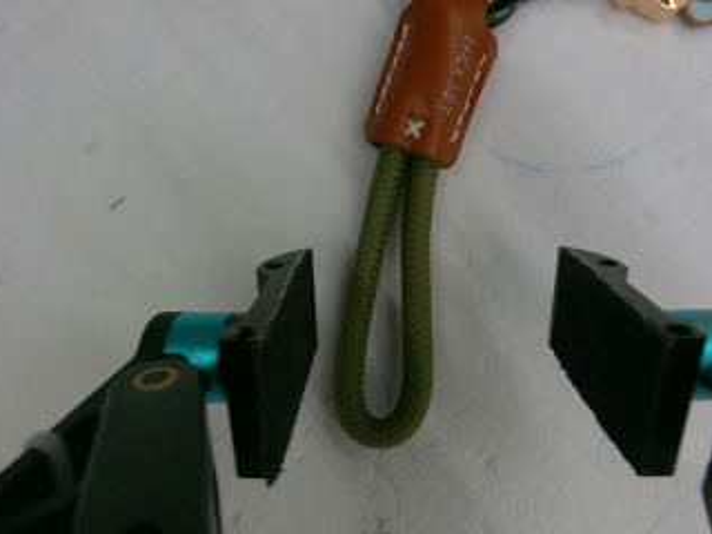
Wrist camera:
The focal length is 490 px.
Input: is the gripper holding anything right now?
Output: no, jaws are open and empty
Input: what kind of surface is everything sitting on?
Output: A whitish, slightly scuffed surface with a few faint blue marks.
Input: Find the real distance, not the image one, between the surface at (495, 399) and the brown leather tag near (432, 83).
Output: 7.6 cm
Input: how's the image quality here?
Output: a bit soft and grainy, evenly lit
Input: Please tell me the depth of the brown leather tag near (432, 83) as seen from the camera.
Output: 10.4 cm
